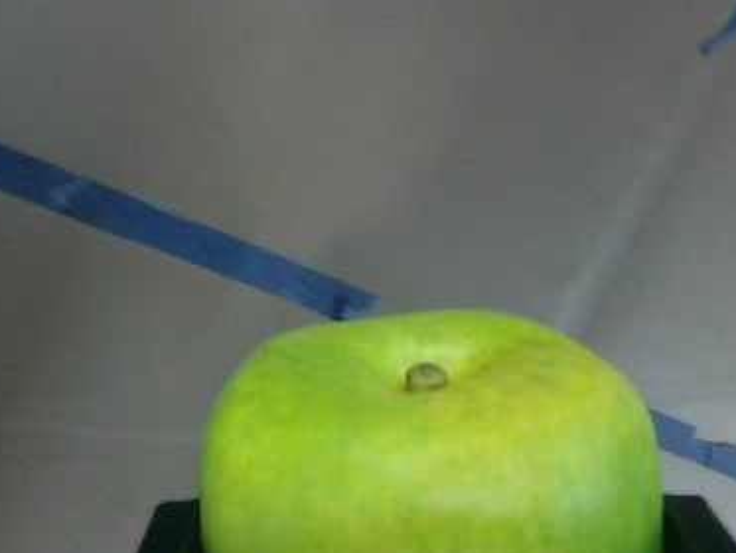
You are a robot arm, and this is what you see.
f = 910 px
Any idea how far the spot at (729, 232) is from the spot at (32, 474), in cm? Answer in a sentence.
Going straight from the spot at (729, 232) to the spot at (32, 474) covers 19.5 cm.

Looking at this photo, what's the depth of the spot at (557, 198), in cm? Answer in a sentence.
The camera is separated from the spot at (557, 198) by 24.1 cm.

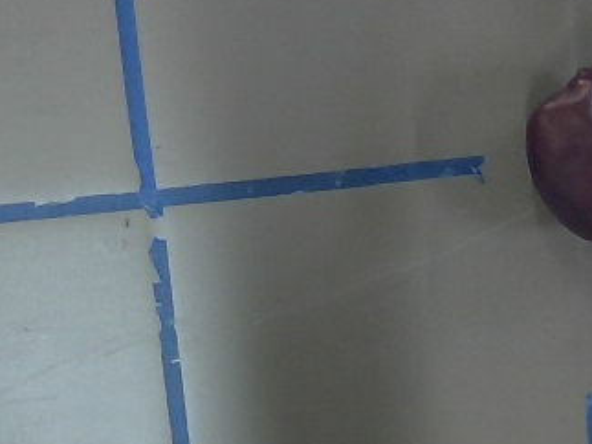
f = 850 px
Any idea how far the spot at (63, 94) is from the spot at (446, 303), in cm? Answer in a sentence.
Going straight from the spot at (63, 94) to the spot at (446, 303) covers 24.0 cm.

Looking at this photo, what's the depth of the spot at (561, 57), in cm? Answer in a sentence.
The camera is separated from the spot at (561, 57) by 47.9 cm.

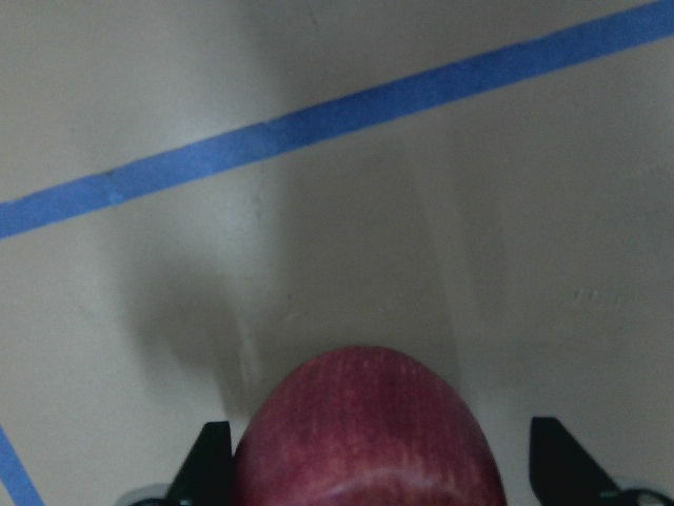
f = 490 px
Any idea how far the spot at (121, 153) is from the spot at (13, 46), in cm? Answer in a sentence.
Going straight from the spot at (121, 153) to the spot at (13, 46) covers 3.8 cm.

Looking at this photo, what's the depth of the spot at (592, 263), in cm? Answer in a sentence.
The camera is separated from the spot at (592, 263) by 15.0 cm.

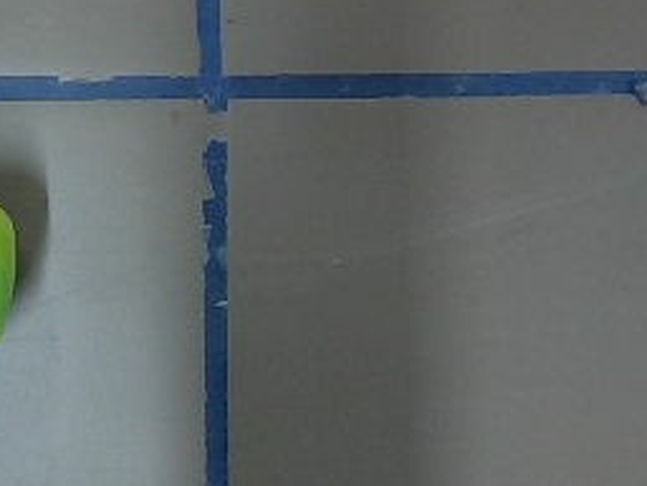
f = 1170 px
Any idea how far the spot at (395, 188) is from the spot at (405, 198), in cm? Answer in a sentence.
Going straight from the spot at (395, 188) to the spot at (405, 198) covers 0.6 cm.

Looking at this photo, what's the depth of the spot at (357, 396), in cm? Answer in a sentence.
The camera is separated from the spot at (357, 396) by 51.0 cm.

